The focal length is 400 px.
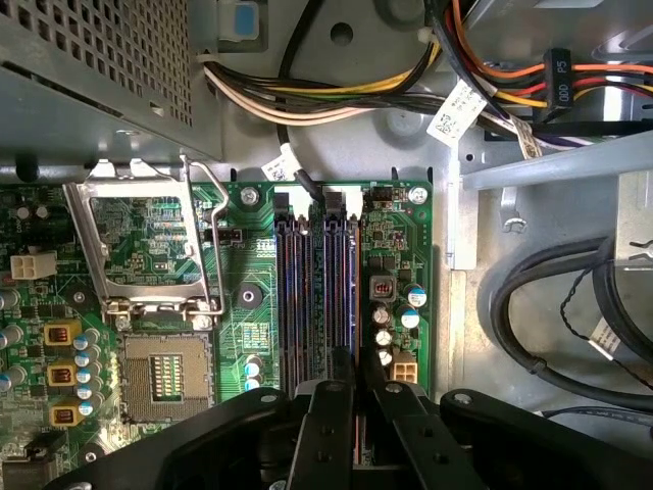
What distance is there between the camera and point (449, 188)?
181 mm

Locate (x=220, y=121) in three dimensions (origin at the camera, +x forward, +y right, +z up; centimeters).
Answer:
(17.8, -4.7, 5.7)

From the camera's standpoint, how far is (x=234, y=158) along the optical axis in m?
0.180

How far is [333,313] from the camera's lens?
0.160 meters

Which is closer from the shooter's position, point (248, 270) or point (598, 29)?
point (598, 29)

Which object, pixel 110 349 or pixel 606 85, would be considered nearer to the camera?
pixel 606 85

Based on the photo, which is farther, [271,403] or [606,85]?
[606,85]

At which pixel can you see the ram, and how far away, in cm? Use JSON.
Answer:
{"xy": [356, 277], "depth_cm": 15.8}

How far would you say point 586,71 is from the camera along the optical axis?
151 mm

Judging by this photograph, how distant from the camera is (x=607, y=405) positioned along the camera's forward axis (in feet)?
0.606

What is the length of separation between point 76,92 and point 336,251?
0.339 ft

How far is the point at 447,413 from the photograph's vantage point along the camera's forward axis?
0.107 meters

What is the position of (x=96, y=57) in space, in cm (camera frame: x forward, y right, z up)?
(8.0, -4.6, 3.8)

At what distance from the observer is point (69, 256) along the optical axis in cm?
17.4

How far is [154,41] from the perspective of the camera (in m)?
0.109

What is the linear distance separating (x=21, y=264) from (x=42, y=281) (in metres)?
0.013

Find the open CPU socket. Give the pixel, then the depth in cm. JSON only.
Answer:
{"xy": [164, 379], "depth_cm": 18.0}

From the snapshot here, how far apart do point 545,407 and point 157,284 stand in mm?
192

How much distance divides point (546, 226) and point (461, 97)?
0.085 meters
